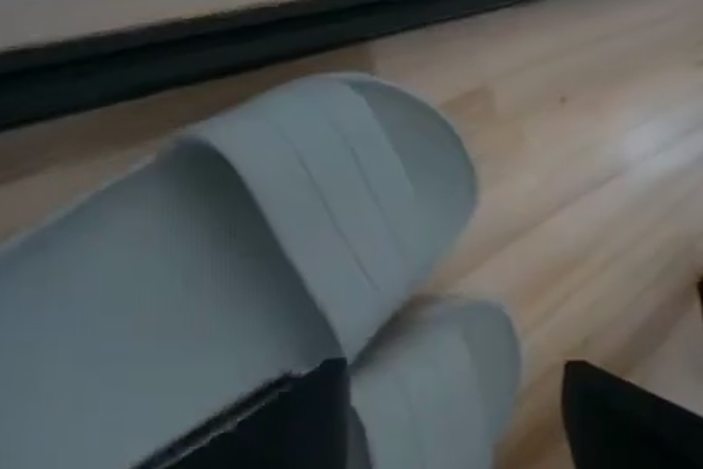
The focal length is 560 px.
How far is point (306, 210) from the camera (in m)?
0.190
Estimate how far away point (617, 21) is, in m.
0.410
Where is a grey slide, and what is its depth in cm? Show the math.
Pixel: (224, 272)
Edge pixels: (92, 195), (208, 417)
Apparent size = √((208 - 92)² + (417 - 195)²) = 250 px
True size ≈ 8.6 cm
Depth = focal length · true size / apparent size = 560 · 8.6 / 250 = 19.3 cm
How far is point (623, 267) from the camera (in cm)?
41.7
